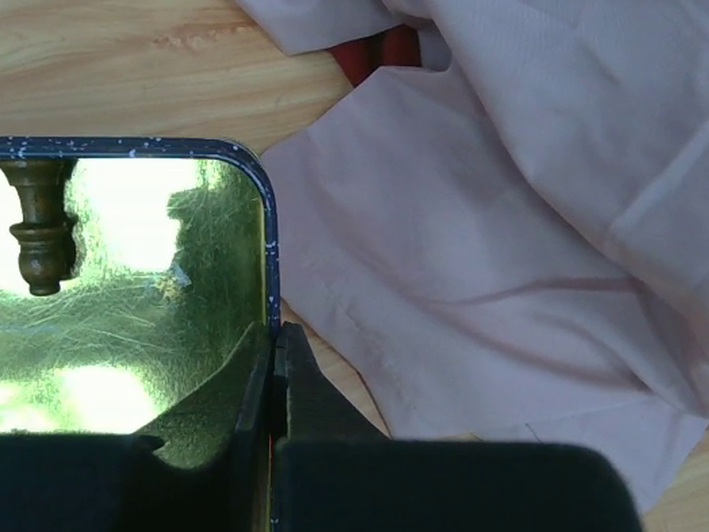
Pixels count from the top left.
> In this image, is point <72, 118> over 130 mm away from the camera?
Yes
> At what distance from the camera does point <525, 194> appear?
About 257 mm
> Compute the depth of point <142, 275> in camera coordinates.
About 167 mm
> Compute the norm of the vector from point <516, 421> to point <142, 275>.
About 171 mm
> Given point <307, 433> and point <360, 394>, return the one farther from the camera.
Point <360, 394>
